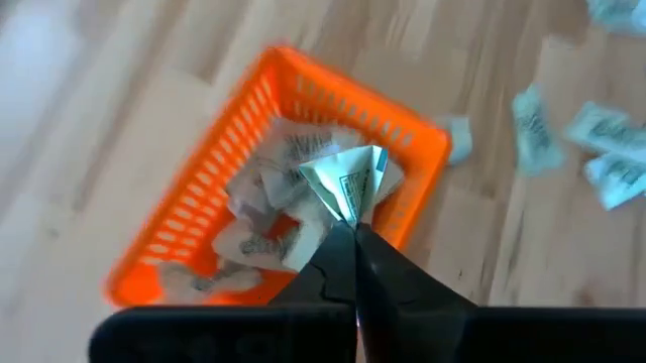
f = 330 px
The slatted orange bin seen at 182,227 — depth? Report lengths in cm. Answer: The z-distance from the camera to the slatted orange bin seen at 182,227 is 17.4 centimetres.
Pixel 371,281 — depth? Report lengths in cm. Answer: The z-distance from the camera to pixel 371,281 is 7.6 centimetres.
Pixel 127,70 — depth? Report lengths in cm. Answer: The z-distance from the camera to pixel 127,70 is 23.0 centimetres.
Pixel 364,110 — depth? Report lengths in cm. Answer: The z-distance from the camera to pixel 364,110 is 18.4 centimetres.
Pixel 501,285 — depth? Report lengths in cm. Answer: The z-distance from the camera to pixel 501,285 is 21.3 centimetres.
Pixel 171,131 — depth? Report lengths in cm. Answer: The z-distance from the camera to pixel 171,131 is 22.2 centimetres.
